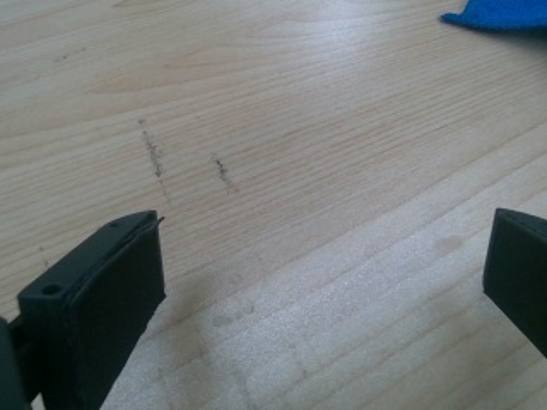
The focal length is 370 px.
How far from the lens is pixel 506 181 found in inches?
4.94

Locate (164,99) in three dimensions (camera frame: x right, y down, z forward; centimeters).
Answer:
(-4.4, -4.3, 15.3)

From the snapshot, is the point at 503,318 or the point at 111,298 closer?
the point at 111,298

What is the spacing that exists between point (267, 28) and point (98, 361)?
0.509 ft

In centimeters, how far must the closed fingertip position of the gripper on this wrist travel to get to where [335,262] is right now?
1.2

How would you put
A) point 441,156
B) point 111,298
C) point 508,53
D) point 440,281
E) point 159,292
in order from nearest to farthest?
point 111,298 < point 159,292 < point 440,281 < point 441,156 < point 508,53

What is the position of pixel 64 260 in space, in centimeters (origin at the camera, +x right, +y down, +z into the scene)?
(-3.8, 1.0, 6.8)

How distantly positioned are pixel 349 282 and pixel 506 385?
0.049m

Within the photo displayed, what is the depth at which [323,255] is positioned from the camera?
116mm

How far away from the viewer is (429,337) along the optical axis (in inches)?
4.04

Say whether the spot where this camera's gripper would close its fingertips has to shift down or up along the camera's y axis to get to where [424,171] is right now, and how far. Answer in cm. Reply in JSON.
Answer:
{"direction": "up", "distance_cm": 1.9}

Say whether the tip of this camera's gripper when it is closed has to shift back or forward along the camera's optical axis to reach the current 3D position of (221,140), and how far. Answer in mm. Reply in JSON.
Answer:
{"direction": "forward", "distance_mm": 27}

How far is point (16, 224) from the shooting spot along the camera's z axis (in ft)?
0.418

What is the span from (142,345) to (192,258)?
0.093 feet

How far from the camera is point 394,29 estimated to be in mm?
167

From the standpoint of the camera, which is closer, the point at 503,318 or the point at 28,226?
the point at 503,318

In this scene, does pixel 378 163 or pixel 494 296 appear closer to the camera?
pixel 494 296

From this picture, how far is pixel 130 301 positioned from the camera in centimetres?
7.5

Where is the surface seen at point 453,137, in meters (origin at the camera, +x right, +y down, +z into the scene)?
(0.067, -0.025, 0.136)

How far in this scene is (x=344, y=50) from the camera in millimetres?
162

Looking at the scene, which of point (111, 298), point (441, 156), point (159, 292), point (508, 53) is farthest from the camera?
point (508, 53)

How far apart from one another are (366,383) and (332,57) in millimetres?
128

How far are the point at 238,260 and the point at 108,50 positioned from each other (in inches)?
4.72

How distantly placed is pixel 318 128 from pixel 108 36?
0.111 metres

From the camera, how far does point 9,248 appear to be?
0.405 ft

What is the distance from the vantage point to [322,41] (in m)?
0.165

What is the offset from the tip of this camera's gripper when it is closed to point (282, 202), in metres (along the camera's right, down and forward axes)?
(-0.010, -0.008, 0.013)
